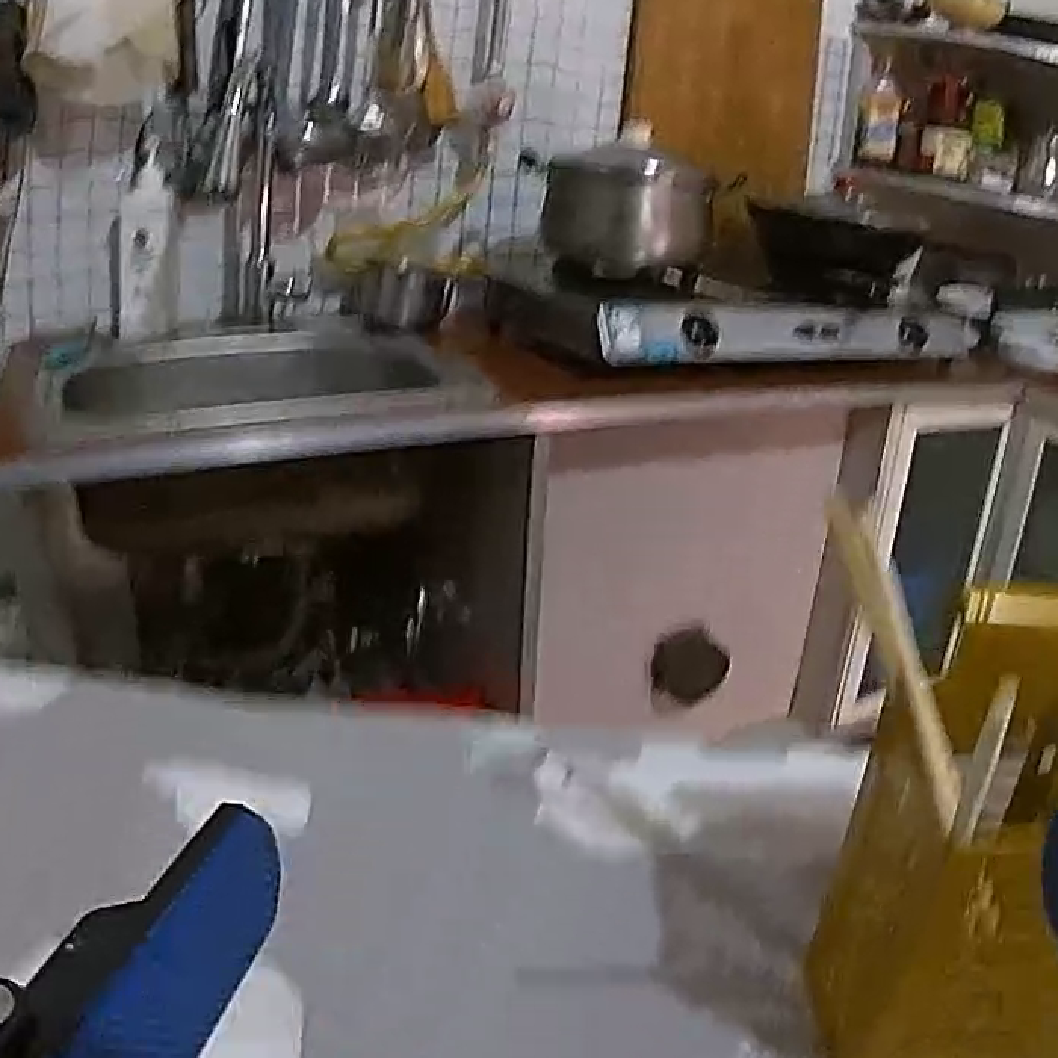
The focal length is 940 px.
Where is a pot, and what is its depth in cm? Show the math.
Location: (624, 213)
Opposite edges: (540, 228), (713, 183)
Span in pixels = √((713 - 540)² + (228 - 183)²) = 179 px
Actual span ≈ 24.8 cm
Depth = focal length · actual span / span in pixels = 940 · 24.8 / 179 = 130.2 cm
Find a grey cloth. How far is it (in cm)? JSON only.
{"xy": [541, 971], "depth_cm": 32.6}
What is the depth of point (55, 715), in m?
0.40
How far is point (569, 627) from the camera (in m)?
1.22
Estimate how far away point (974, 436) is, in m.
1.50
